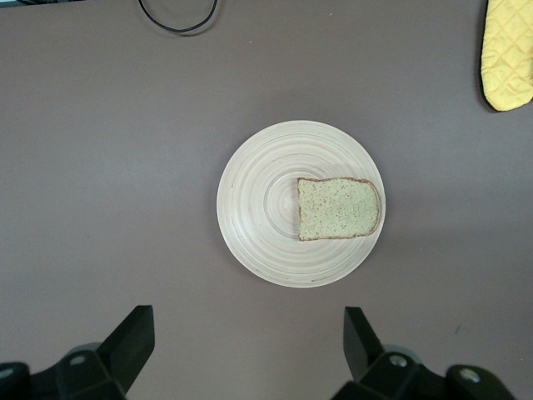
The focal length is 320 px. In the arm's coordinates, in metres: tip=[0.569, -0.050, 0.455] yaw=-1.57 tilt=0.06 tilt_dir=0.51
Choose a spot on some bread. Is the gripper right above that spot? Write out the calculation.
Bread: at (339, 207)
Going straight down, the gripper lands at: (271, 227)
Error right in the picture ≈ 0.124 m
Error up in the picture ≈ 0.036 m
Picture right, in the arm's axes = (cos(yaw), sin(yaw)) = (cos(-1.57), sin(-1.57)) = (0.001, -1.000)
Picture up, in the arm's axes = (-sin(yaw), cos(yaw)) = (1.000, 0.001)
Move = error right · picture right + error up · picture up = 0.124 · (0.001, -1.000) + 0.036 · (1.000, 0.001) = (0.036, -0.124) m
Target = tip + move = (0.569, -0.050) + (0.036, -0.124) = (0.605, -0.174) m
Length of the move = √(0.036² + (-0.124)²) = 0.129 m
Lined up (within 0.02 m)? 0.129 ≥ 0.02, so no
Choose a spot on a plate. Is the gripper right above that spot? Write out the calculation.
Plate: at (258, 192)
Going straight down, the gripper lands at: (271, 227)
Error right in the picture ≈ -0.022 m
Error up in the picture ≈ 0.068 m
Picture right, in the arm's axes = (cos(yaw), sin(yaw)) = (cos(-1.57), sin(-1.57)) = (0.001, -1.000)
Picture up, in the arm's axes = (-sin(yaw), cos(yaw)) = (1.000, 0.001)
Move = error right · picture right + error up · picture up = -0.022 · (0.001, -1.000) + 0.068 · (1.000, 0.001) = (0.068, 0.022) m
Target = tip + move = (0.569, -0.050) + (0.068, 0.022) = (0.637, -0.028) m
Length of the move = √(0.068² + 0.022²) = 0.071 m
Lined up (within 0.02 m)? 0.071 ≥ 0.02, so no
